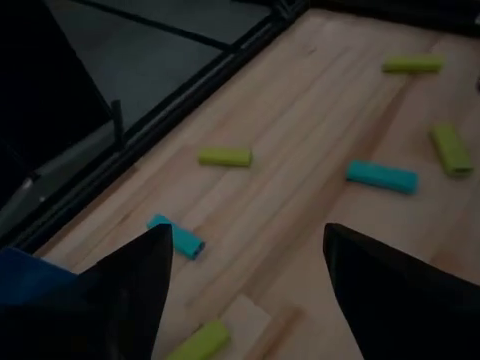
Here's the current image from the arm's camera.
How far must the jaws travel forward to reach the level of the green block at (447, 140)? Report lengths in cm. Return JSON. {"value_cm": 29.0}
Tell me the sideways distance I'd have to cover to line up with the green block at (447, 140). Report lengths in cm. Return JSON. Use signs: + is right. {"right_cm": 27.0}
